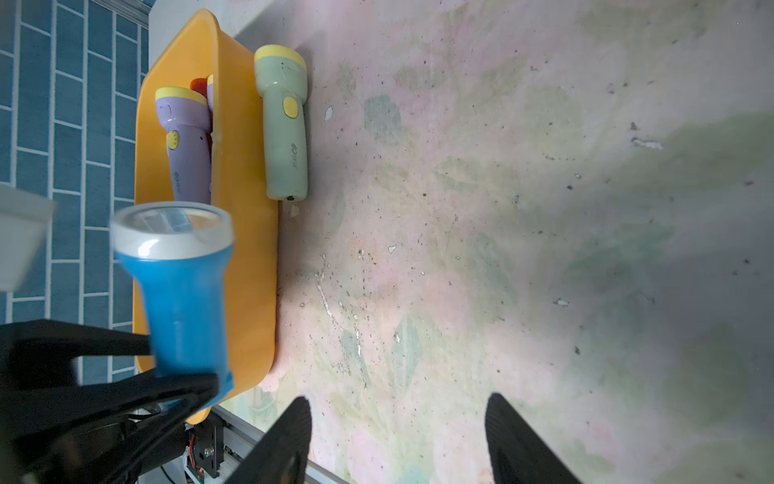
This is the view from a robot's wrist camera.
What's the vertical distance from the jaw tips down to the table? The drop is 0.092 meters.
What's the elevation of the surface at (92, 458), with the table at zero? Its height is 0.146 meters.
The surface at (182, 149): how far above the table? Its height is 0.070 meters.
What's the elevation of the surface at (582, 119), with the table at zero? It's 0.000 meters up.
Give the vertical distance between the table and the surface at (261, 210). It's 0.034 meters up.
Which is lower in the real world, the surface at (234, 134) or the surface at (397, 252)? The surface at (397, 252) is lower.
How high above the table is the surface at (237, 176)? Its height is 0.058 meters.
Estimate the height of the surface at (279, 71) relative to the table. It's 0.036 meters up.
